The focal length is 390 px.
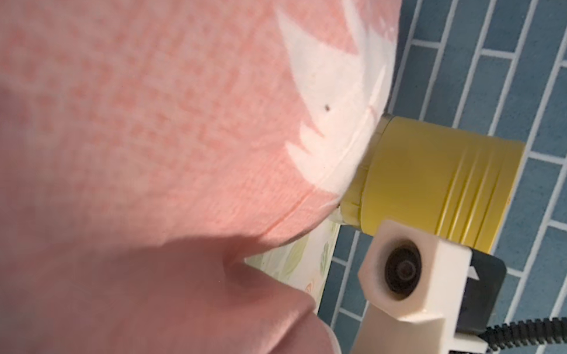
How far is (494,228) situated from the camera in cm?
28.9

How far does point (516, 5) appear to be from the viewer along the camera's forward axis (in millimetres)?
426

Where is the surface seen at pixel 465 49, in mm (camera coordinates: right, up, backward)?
(212, 135, -450)

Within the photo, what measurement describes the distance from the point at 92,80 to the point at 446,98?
1.539 feet

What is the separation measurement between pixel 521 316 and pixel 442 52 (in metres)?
0.30

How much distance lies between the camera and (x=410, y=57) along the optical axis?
480mm

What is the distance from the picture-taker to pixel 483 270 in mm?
132

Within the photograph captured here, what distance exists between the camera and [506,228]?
0.43m

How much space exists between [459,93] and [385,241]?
37.4 centimetres

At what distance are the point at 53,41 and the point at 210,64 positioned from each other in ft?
0.06

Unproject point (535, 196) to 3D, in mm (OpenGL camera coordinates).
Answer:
(282, -22, -417)

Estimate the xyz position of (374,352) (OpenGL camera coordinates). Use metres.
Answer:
(0.034, -0.062, -0.139)

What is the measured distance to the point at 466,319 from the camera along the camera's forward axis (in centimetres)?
13.0

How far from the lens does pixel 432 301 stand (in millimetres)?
120

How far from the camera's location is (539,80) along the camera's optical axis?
415mm

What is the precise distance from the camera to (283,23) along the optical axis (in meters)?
0.06

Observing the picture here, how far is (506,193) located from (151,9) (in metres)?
0.30
